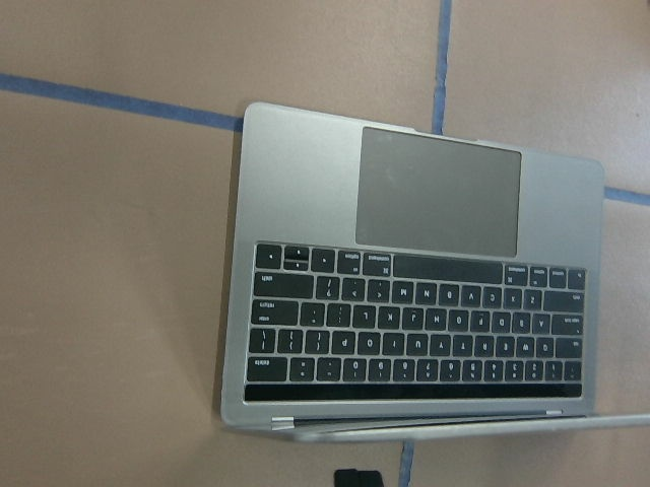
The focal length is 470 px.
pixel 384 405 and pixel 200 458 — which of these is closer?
pixel 200 458

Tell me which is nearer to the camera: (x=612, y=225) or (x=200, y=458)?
(x=200, y=458)

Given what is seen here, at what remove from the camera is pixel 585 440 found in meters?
0.40

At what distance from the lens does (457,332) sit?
356mm

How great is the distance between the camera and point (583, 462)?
0.40 metres

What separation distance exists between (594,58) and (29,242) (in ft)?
1.53

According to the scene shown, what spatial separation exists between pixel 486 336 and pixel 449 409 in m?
0.06

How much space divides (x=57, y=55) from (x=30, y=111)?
3.9 cm

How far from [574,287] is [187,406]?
314 mm

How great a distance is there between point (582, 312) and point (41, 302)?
399mm

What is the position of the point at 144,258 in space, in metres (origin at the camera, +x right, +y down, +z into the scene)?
(-0.116, 0.008, 0.302)

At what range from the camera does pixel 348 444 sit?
33.9 centimetres

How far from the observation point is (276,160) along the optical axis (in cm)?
32.0

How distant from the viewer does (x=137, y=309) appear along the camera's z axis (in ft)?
0.98

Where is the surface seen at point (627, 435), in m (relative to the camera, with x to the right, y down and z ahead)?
(0.265, 0.166, 0.412)

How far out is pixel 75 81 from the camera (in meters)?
0.29

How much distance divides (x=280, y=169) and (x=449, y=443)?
243 mm

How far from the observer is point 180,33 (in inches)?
12.32

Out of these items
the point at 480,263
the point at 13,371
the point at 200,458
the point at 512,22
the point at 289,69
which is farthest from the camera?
the point at 512,22

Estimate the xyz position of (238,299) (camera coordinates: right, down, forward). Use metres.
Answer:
(-0.057, 0.035, 0.310)

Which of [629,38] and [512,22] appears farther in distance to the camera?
[629,38]

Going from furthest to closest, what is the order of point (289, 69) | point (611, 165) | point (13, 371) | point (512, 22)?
point (611, 165) > point (512, 22) > point (289, 69) > point (13, 371)

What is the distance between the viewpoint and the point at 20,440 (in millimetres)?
279
